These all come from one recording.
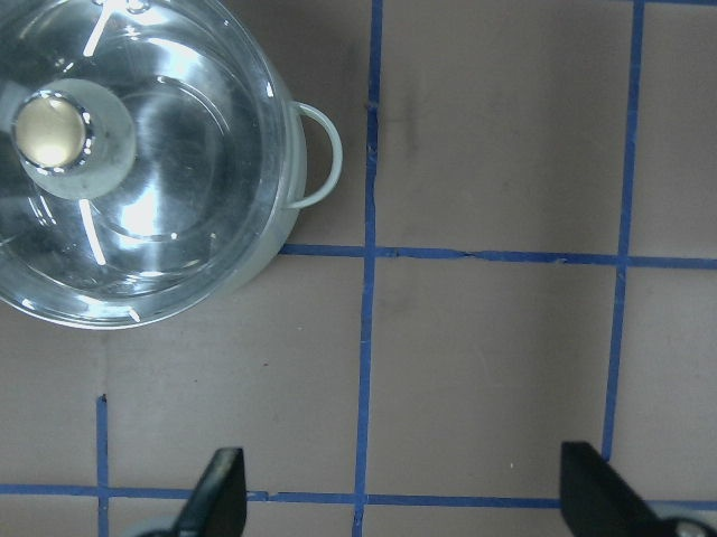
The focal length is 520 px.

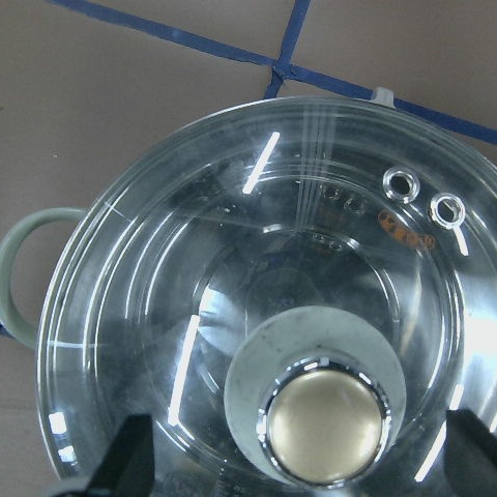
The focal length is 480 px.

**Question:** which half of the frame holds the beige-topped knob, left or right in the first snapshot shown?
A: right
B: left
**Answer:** B

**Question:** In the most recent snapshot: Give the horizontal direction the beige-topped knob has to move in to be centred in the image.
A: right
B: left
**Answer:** B

